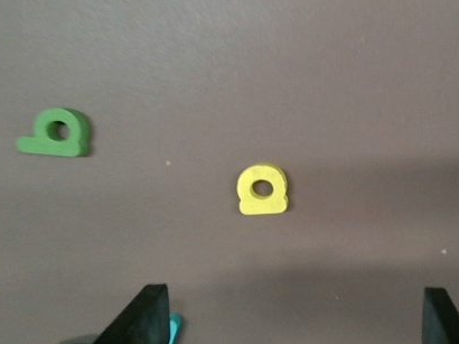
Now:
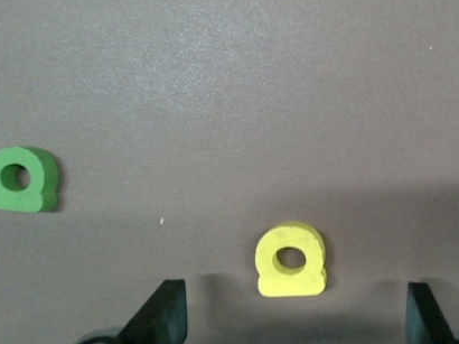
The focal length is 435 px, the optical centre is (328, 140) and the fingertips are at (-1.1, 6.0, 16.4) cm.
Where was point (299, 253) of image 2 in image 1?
[268, 184]
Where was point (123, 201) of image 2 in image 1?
[139, 148]
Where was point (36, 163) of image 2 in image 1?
[73, 120]
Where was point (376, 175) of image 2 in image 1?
[323, 130]
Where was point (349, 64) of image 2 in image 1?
[305, 49]
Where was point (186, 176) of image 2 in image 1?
[185, 130]
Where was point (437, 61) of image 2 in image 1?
[367, 49]
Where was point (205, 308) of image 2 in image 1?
[201, 224]
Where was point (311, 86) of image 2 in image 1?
[277, 65]
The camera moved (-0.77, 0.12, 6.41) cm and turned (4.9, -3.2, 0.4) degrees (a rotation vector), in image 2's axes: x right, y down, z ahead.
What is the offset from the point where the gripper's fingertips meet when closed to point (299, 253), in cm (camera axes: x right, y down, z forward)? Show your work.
Match in image 1: (268, 184)
Lens distortion: small
Without the rotation = (268, 184) rotated by (-4.9, 3.2, -0.4) degrees = (292, 222)
Parallax in y = 222 - 253 = -31 px
Pixels from centre = 222 - 140 = 82 px
Depth = (focal length * move down - pixels from centre * move ahead) / parallax = (435 * 0.12 - 82 * 6.41) / (-31) = (52.2 - 525.62) / (-31) = -473.42 / (-31) = 15.3 cm
Right of the camera = (x - centre x) * depth / focal length = (299 - 328) * 15.3 / 435 = -1.0 cm
Down from the camera = (y - centre y) * depth / focal length = (253 - 140) * 15.3 / 435 = 4.0 cm
Offset = (right, down, depth) - fingertips = (-1.0, 4.0, 15.3) - (-1.1, 6.0, 16.4) = (0.1, -2.0, -1.1) cm
Would closing now pinch that exact spot? no
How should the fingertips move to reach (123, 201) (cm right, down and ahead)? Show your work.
Match in image 1: (139, 148)
Lens distortion: small
Without the rotation = (139, 148) rotated by (-4.9, 3.2, -0.4) degrees = (167, 186)
Parallax in x = 167 - 123 = 44 px
Pixels from centre = 167 - 328 = -161 px
Depth = (focal length * move right - pixels from centre * move ahead) / parallax = (435 * (-0.77) - (-161) * 6.41) / 44 = (-334.95 - (-1032.01)) / 44 = 697.06 / 44 = 15.8 cm
Right of the camera = (x - centre x) * depth / focal length = (123 - 328) * 15.8 / 435 = -7.4 cm
Down from the camera = (y - centre y) * depth / focal length = (201 - 140) * 15.8 / 435 = 2.2 cm
Offset = (right, down, depth) - fingertips = (-7.4, 2.2, 15.8) - (-1.1, 6.0, 16.4) = (-6.3, -3.8, -0.6) cm
Would closing now pinch that exact spot? no
